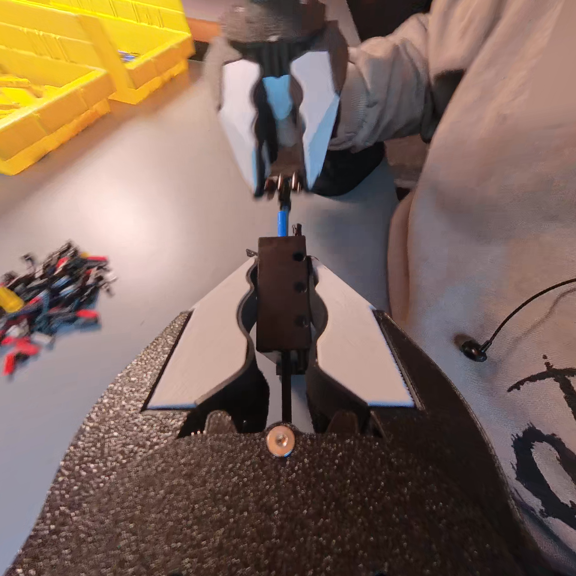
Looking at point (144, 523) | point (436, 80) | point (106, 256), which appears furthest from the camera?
point (436, 80)

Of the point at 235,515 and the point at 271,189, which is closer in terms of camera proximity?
the point at 235,515

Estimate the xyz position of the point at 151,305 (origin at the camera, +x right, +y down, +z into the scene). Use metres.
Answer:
(-0.123, 0.016, 0.218)

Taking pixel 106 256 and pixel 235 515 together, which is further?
pixel 106 256

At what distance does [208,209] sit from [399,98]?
26.6 cm

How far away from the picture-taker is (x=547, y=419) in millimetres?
136

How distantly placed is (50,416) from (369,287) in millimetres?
280

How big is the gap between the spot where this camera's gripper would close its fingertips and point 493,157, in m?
0.165

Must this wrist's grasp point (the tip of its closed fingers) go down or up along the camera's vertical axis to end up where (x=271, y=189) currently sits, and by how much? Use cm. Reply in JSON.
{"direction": "up", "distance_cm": 4.1}

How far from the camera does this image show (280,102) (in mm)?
183

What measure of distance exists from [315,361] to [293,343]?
0.088 ft

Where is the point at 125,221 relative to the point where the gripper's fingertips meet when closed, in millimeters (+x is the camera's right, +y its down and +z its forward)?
(-180, -59, 115)

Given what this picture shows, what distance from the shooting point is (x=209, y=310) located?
0.312ft

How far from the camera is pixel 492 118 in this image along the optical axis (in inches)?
6.97

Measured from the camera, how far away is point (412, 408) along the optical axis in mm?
63

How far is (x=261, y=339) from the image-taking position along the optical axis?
4.07 inches

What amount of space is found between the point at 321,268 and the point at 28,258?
0.911 ft

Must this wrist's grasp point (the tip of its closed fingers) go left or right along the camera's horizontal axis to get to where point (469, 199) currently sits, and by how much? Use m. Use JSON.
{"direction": "right", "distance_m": 0.137}

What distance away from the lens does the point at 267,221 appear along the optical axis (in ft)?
0.955

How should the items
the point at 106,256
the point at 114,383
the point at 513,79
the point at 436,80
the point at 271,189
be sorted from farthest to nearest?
the point at 436,80 → the point at 106,256 → the point at 513,79 → the point at 271,189 → the point at 114,383

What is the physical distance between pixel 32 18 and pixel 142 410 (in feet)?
1.781

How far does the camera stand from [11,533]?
0.446 ft

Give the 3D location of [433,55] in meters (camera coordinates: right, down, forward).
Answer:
(0.166, -0.265, 0.275)

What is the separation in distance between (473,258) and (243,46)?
21.7cm

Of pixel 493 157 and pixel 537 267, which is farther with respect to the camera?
pixel 493 157

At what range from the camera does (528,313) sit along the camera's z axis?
0.146 metres

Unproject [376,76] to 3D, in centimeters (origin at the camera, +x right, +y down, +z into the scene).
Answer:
(9.8, -23.4, 26.8)
